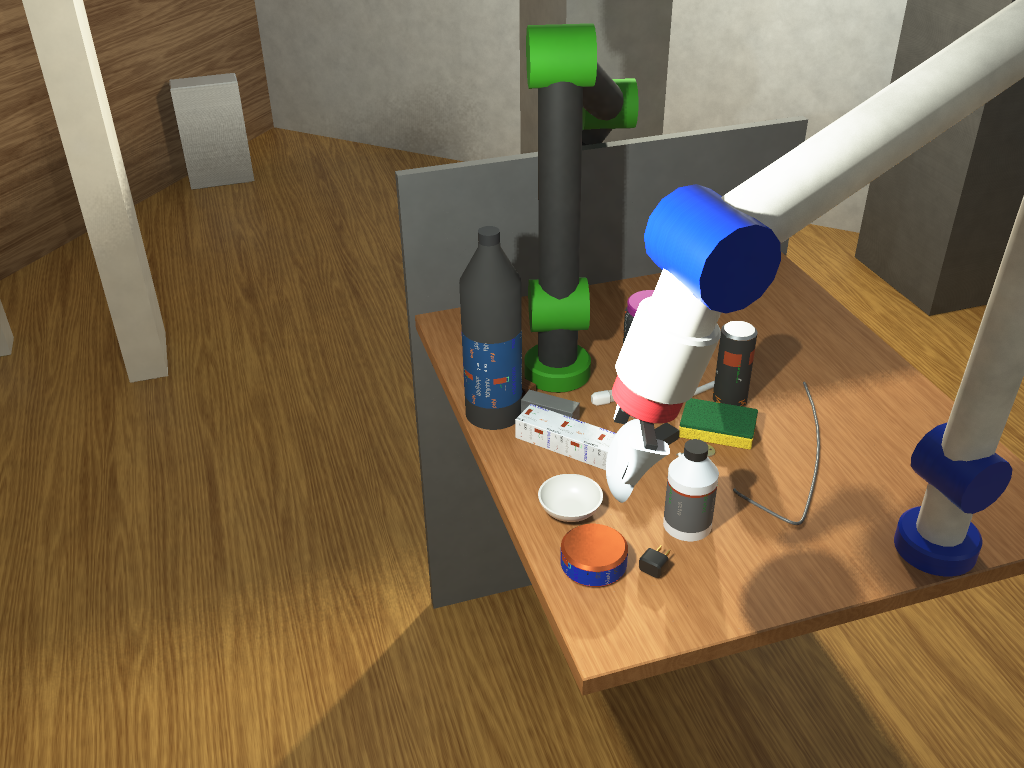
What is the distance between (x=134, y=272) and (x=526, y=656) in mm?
1536

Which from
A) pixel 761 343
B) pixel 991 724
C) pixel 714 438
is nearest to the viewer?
pixel 714 438

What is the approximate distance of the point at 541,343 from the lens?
1590 millimetres

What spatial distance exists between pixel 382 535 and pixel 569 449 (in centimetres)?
108.0

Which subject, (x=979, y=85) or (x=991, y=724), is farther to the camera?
(x=991, y=724)

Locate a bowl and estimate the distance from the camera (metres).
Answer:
[620,460], 0.938 metres

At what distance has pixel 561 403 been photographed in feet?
4.994

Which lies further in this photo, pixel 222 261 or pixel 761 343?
pixel 222 261

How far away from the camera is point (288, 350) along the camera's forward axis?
10.179 ft

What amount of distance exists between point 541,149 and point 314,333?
188.9 centimetres

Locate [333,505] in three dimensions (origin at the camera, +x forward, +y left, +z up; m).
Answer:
(2.521, 0.446, -0.303)

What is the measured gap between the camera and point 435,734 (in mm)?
1974

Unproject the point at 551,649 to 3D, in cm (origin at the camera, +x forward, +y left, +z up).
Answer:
(214.1, -8.4, -56.3)

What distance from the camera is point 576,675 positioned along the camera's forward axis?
1.172 meters

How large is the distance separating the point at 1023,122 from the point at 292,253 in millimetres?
2386

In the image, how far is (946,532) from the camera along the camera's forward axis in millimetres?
1252

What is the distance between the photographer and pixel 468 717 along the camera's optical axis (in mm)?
2005

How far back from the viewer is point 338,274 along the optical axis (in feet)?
11.455
